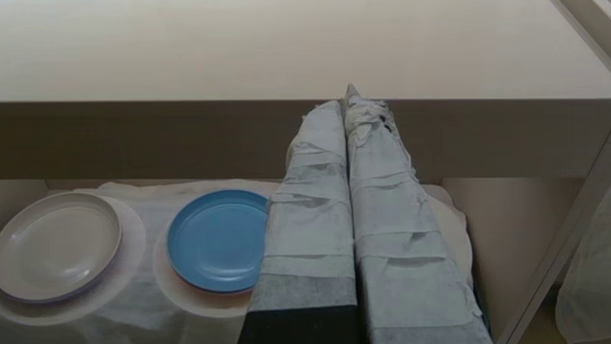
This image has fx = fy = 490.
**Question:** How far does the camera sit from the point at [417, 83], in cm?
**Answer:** It's 40.2 cm away.

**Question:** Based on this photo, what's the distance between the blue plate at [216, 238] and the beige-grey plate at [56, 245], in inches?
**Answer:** Best guess: 9.9 in.

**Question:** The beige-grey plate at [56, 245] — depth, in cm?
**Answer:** Around 78.0 cm.

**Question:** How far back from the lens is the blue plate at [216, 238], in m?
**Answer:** About 0.794 m.

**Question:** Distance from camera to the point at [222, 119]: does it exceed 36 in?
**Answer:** No

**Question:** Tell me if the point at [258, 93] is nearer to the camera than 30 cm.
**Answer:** No

